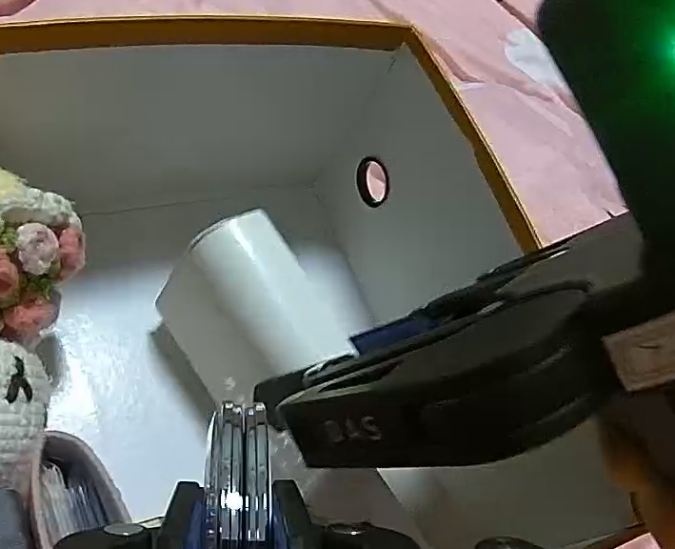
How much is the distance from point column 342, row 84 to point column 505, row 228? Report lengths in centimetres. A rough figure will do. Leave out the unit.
9
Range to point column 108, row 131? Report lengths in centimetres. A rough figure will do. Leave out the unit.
26
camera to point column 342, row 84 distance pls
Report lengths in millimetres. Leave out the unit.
292
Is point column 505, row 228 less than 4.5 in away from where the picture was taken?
no
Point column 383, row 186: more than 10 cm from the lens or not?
yes
